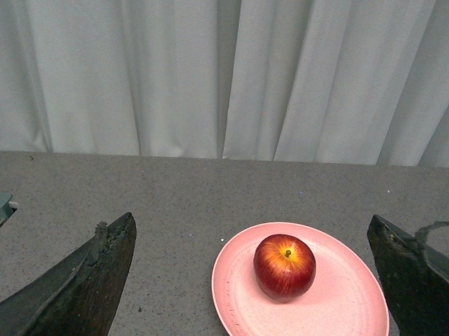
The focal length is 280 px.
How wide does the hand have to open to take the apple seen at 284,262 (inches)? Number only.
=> 3.2
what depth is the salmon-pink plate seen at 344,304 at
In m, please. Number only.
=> 0.370
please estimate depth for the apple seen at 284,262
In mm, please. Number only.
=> 342
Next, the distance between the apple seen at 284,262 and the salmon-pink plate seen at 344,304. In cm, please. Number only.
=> 11.1
